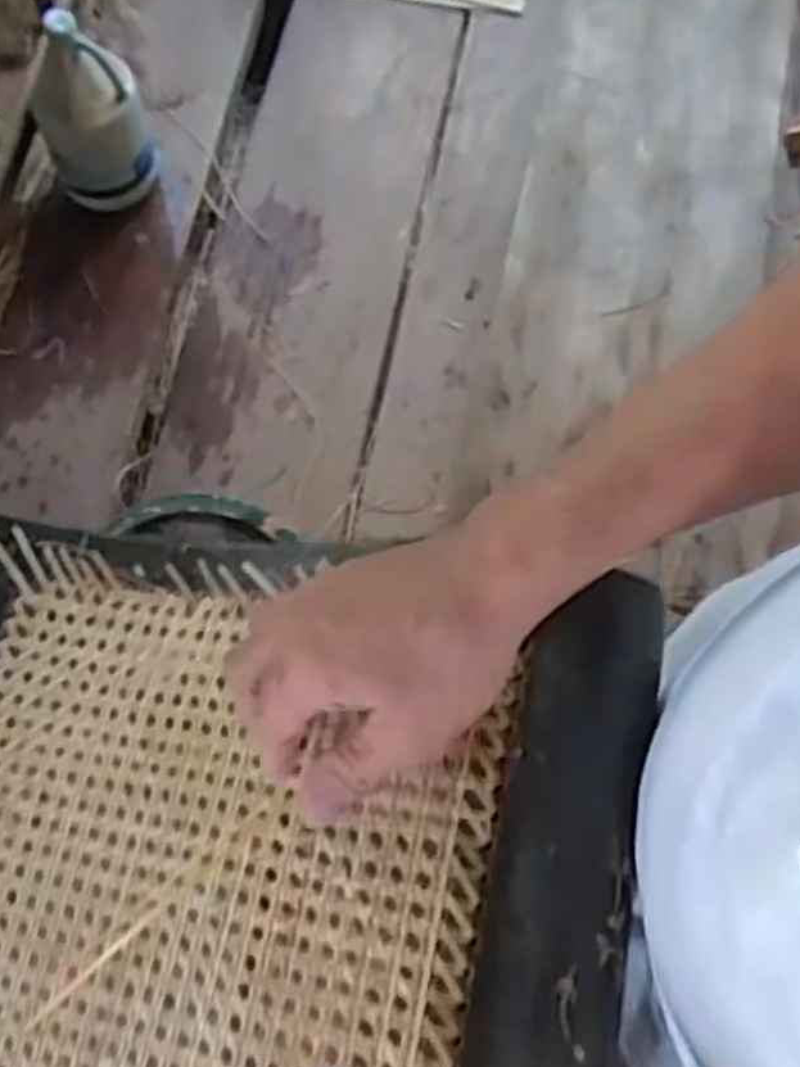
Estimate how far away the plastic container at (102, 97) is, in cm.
142.8
